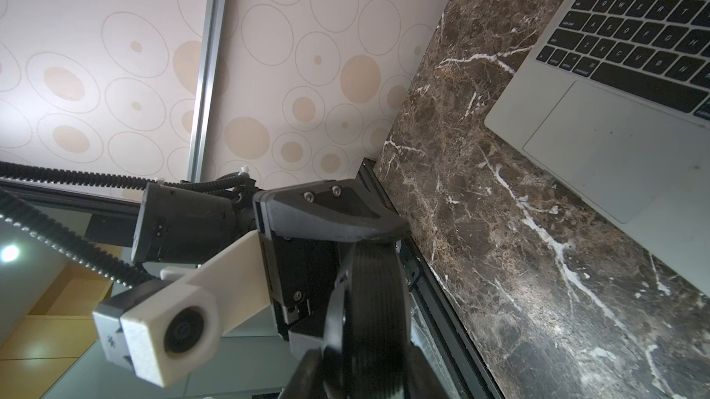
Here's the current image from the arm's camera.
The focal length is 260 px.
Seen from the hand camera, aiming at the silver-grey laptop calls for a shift up.
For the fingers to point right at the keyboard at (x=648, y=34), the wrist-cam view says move up.
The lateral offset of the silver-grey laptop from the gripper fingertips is 0.246 m right.
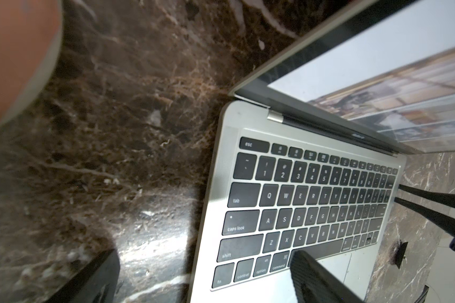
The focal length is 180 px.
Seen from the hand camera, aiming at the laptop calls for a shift up.
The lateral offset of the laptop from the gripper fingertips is 0.085 m right.
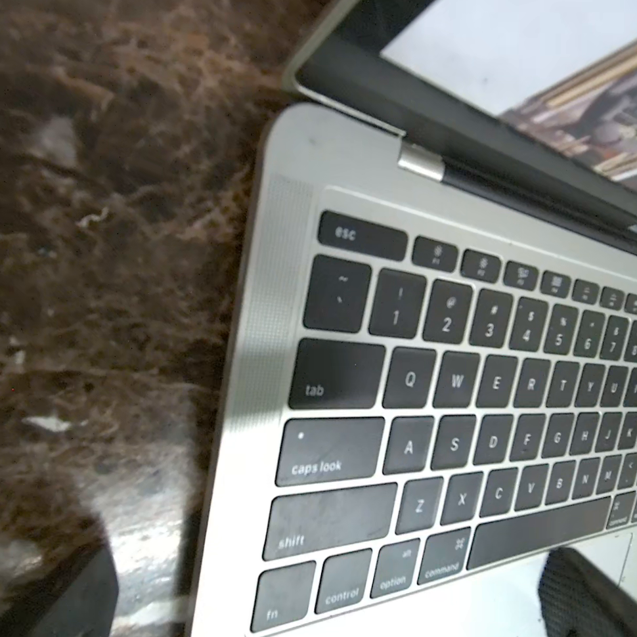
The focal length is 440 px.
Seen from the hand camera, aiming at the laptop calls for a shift up.
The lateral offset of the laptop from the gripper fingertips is 0.063 m right.
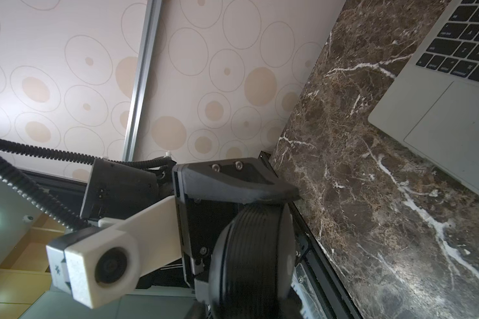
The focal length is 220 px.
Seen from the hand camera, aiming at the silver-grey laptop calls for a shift up.
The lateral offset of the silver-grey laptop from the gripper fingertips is 0.267 m right.
